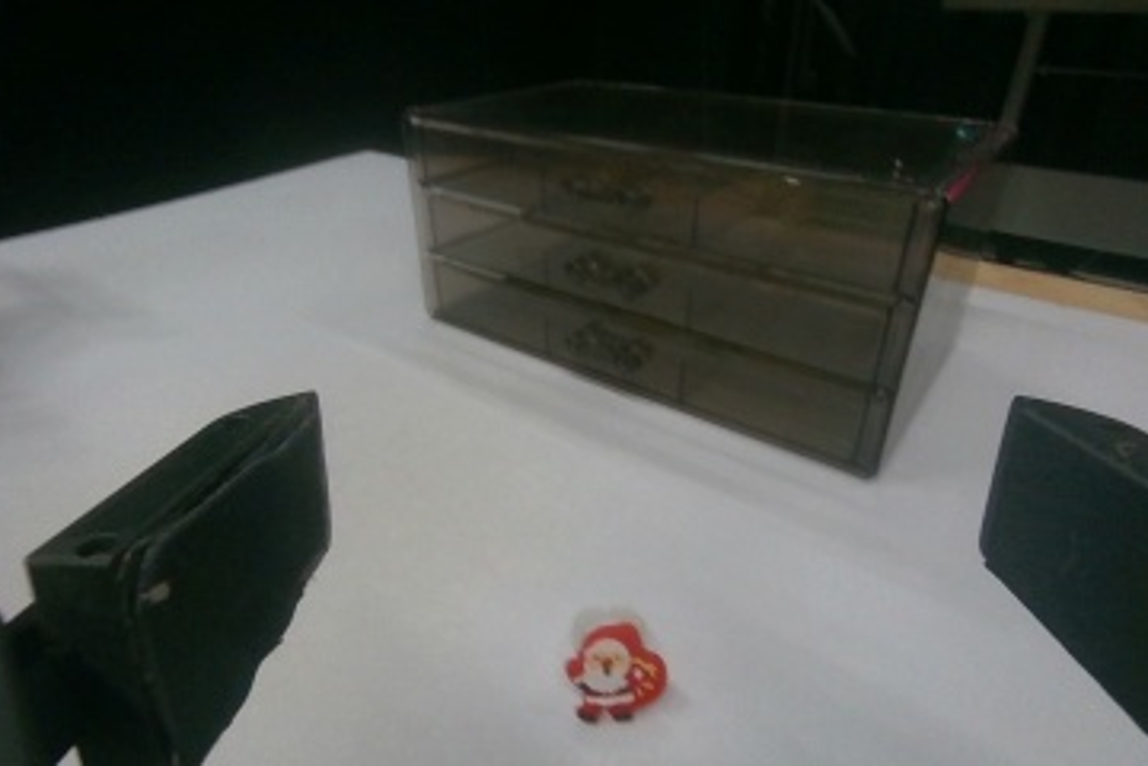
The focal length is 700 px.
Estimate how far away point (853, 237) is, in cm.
21.9
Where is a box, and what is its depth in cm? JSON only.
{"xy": [680, 237], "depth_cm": 25.6}
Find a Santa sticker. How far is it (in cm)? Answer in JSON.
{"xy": [613, 668], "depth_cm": 17.0}
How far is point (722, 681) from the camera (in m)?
0.182
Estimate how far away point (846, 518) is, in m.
0.234
